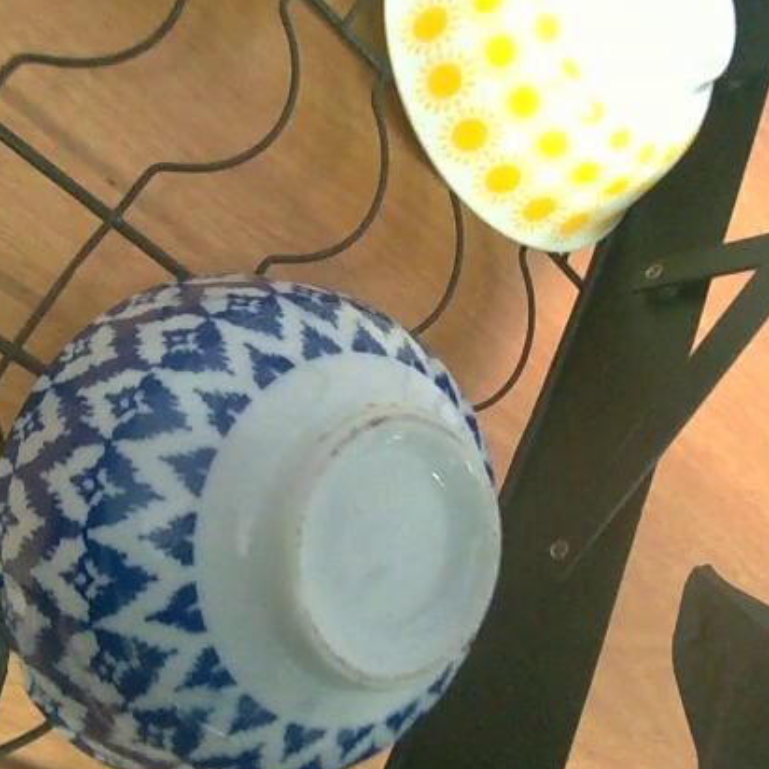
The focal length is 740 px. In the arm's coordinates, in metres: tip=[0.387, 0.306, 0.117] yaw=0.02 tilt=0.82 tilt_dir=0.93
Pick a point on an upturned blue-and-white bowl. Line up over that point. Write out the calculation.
Upturned blue-and-white bowl: at (118, 465)
Going straight down, the gripper lands at: (246, 599)
Error right in the picture ~ -0.018 m
Error up in the picture ~ 0.021 m
Picture right, in the arm's axes = (cos(yaw), sin(yaw)) = (cos(0.02), sin(0.02)) = (1.000, 0.020)
Picture up, in the arm's axes = (-sin(yaw), cos(yaw)) = (-0.020, 1.000)
Move = error right * picture right + error up * picture up = -0.018 * (1.000, 0.020) + 0.021 * (-0.020, 1.000) = (-0.018, 0.021) m
New position = tip + move = (0.387, 0.306) + (-0.018, 0.021) = (0.369, 0.327) m
Distance to move = sqrt((-0.018)**2 + 0.021**2) = 0.028 m
Already lined up (within 0.02 m)? 0.028 >= 0.02, so no
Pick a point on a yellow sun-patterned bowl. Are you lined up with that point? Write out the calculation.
Yellow sun-patterned bowl: at (566, 73)
Going straight down, the gripper lands at: (246, 599)
Error right in the picture ~ 0.092 m
Error up in the picture ~ 0.126 m
Picture right, in the arm's axes = (cos(yaw), sin(yaw)) = (cos(0.02), sin(0.02)) = (1.000, 0.020)
Picture up, in the arm's axes = (-sin(yaw), cos(yaw)) = (-0.020, 1.000)
Move = error right * picture right + error up * picture up = 0.092 * (1.000, 0.020) + 0.126 * (-0.020, 1.000) = (0.089, 0.128) m
New position = tip + move = (0.387, 0.306) + (0.089, 0.128) = (0.476, 0.434) m
Distance to move = sqrt(0.089**2 + 0.128**2) = 0.156 m
Lined up (within 0.02 m)? 0.156 >= 0.02, so no
